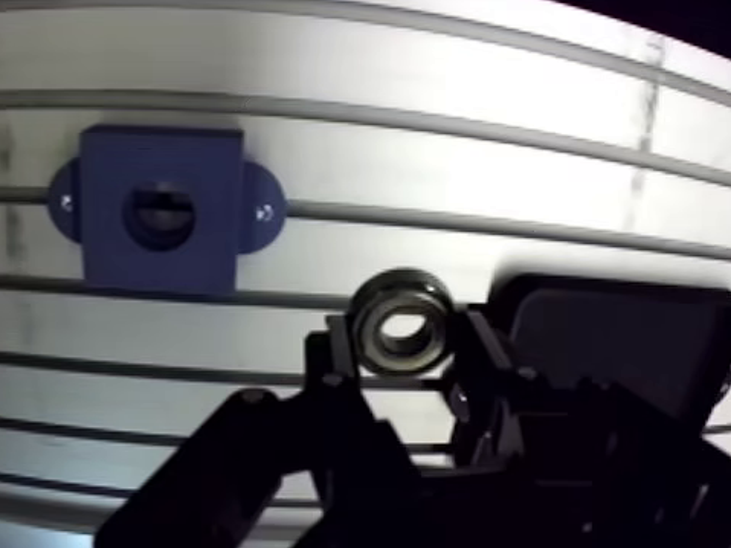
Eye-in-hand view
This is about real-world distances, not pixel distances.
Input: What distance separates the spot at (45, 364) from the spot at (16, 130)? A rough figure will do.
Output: My estimate is 138 mm.
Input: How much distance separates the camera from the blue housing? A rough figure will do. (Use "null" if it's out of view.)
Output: Depth: 261 mm.
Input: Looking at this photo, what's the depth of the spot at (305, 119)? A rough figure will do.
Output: 273 mm or so.
